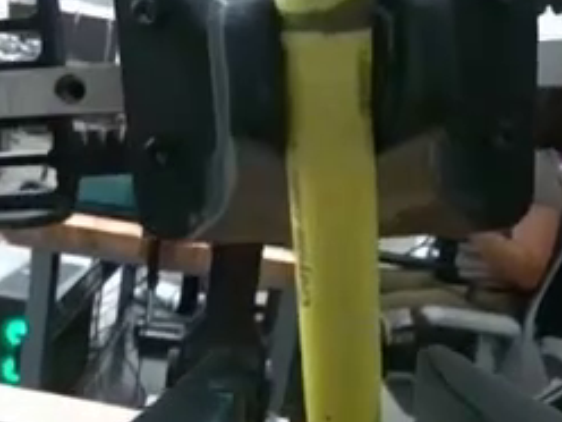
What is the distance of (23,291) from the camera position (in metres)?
2.153

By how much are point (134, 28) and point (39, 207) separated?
0.054 m

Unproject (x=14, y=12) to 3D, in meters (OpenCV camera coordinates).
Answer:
(-0.057, -0.042, 0.159)

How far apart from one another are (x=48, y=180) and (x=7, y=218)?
1.3 centimetres

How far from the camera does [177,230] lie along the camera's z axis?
0.442ft

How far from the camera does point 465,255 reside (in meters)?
1.864

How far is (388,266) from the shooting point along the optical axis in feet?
6.146

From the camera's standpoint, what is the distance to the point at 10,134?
0.165m

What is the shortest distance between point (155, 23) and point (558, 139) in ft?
0.292

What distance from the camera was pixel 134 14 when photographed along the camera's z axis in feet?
0.421

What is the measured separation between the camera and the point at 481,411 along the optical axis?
8.1 cm

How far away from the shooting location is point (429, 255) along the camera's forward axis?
6.209 ft

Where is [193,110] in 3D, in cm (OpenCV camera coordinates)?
(-1.5, -1.8, 13.1)

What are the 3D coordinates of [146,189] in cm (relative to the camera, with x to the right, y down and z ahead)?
(-2.5, -0.4, 13.5)

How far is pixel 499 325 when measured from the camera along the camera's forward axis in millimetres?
1830

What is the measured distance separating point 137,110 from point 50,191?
0.045m

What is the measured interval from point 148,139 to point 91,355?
96.93 inches
